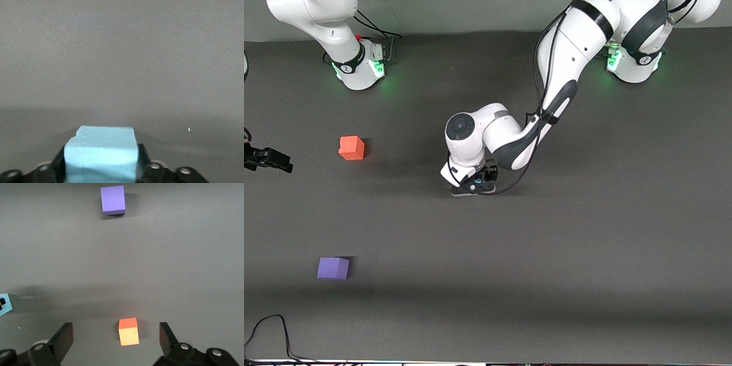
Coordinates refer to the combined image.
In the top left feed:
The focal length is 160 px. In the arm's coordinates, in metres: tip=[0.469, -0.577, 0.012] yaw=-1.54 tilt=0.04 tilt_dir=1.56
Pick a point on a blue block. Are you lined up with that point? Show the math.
Blue block: pixel (100, 161)
Going straight down, the gripper lands at: (104, 157)
Offset right in the picture ≈ 0.001 m
Offset up in the picture ≈ 0.015 m (as if seen from straight overhead; perspective puts the point's pixel below the landing spot)
Picture right, in the arm's axes = (cos(yaw), sin(yaw)) = (cos(-1.54), sin(-1.54)) = (0.031, -1.000)
Picture up, in the arm's axes = (-sin(yaw), cos(yaw)) = (1.000, 0.031)
Move = offset right × picture right + offset up × picture up = 0.001 × (0.031, -1.000) + 0.015 × (1.000, 0.031) = (0.015, -0.001) m
New position = tip + move = (0.469, -0.577) + (0.015, -0.001) = (0.484, -0.578) m
Distance to move = √(0.015² + (-0.001)²) = 0.015 m
Lined up (within 0.02 m)? 0.015 < 0.02, so yes
